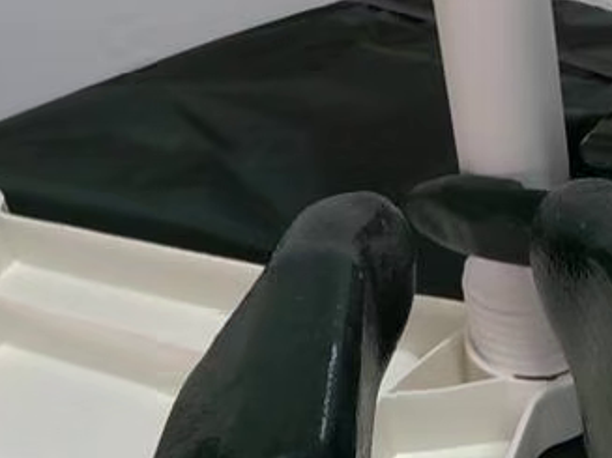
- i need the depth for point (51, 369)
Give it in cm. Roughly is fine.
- 38 centimeters
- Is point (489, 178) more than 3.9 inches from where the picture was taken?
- yes
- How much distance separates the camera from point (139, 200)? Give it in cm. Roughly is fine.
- 53 centimeters
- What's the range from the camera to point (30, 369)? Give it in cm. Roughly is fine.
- 38 centimeters
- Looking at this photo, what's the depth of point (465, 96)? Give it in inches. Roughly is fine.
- 9 inches
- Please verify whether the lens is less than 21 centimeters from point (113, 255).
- no
